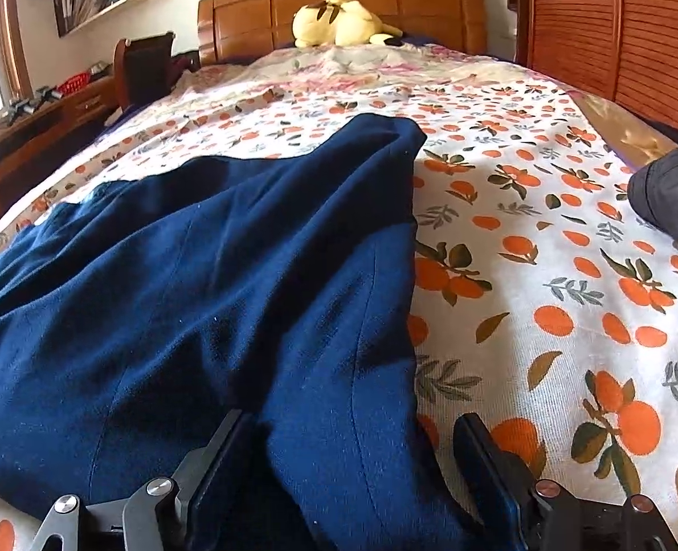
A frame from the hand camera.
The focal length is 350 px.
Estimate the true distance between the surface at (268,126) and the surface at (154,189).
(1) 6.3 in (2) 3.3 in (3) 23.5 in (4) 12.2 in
(4) 12.2 in
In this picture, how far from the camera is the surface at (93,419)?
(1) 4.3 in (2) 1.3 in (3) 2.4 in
(1) 4.3 in
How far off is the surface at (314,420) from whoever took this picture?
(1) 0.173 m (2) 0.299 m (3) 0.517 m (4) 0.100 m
(4) 0.100 m
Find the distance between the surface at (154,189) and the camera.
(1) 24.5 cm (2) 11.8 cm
(1) 24.5 cm
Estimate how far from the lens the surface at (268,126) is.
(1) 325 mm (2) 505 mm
(2) 505 mm
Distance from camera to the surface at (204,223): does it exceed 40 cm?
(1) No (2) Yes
(1) No
